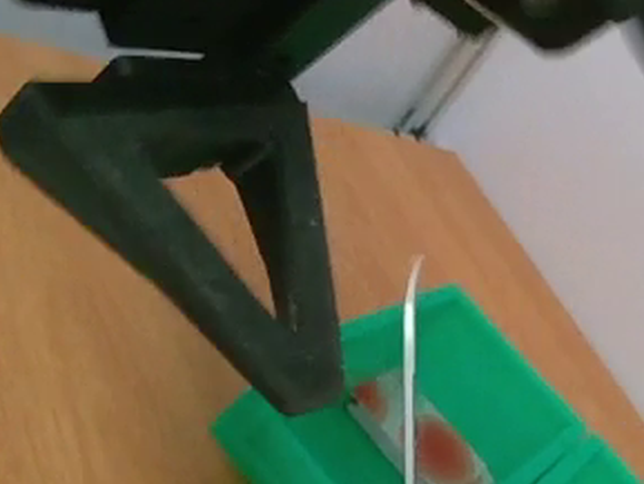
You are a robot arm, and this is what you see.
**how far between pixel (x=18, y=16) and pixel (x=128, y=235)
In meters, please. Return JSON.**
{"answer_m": 0.583}

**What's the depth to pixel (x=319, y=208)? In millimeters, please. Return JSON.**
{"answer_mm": 196}

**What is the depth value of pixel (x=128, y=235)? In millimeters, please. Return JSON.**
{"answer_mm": 160}

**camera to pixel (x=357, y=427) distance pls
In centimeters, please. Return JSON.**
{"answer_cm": 50.4}

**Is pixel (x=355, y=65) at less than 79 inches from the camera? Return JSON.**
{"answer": true}

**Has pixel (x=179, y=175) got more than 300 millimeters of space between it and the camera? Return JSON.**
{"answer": false}

